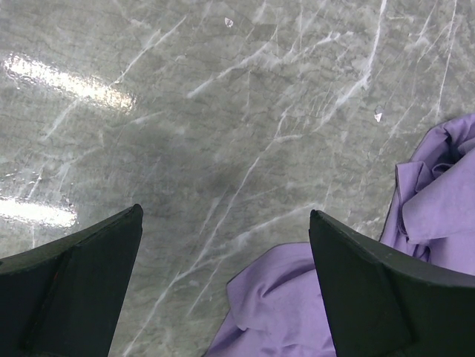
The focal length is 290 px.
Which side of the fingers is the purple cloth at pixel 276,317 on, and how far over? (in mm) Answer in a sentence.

The left/right displacement of the purple cloth at pixel 276,317 relative to the tool tip is 43 millimeters right.

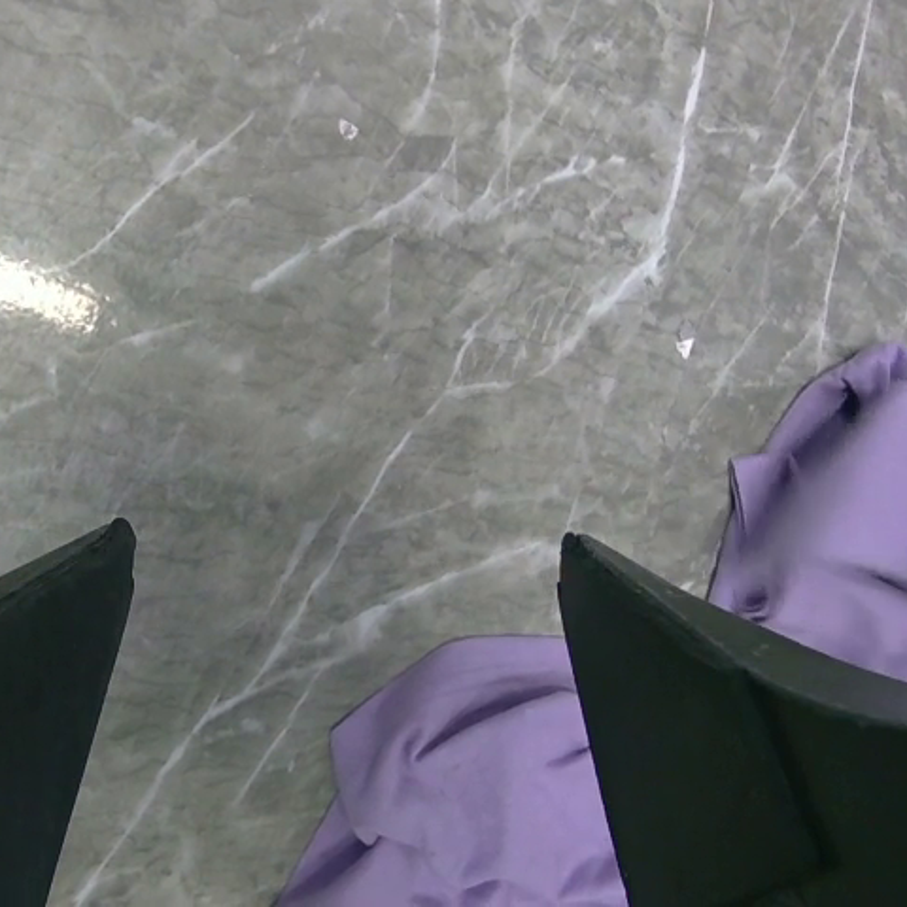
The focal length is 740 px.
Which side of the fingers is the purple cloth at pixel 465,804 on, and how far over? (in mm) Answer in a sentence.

The left/right displacement of the purple cloth at pixel 465,804 relative to the tool tip is 42 millimeters right.

